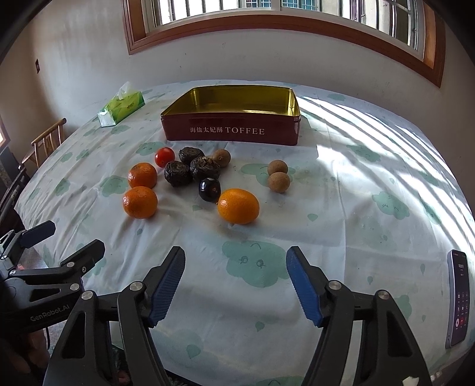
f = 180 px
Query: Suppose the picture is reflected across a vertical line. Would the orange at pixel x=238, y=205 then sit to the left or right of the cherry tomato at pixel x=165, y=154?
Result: Left.
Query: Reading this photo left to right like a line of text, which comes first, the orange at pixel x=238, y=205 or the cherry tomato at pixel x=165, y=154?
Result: The cherry tomato.
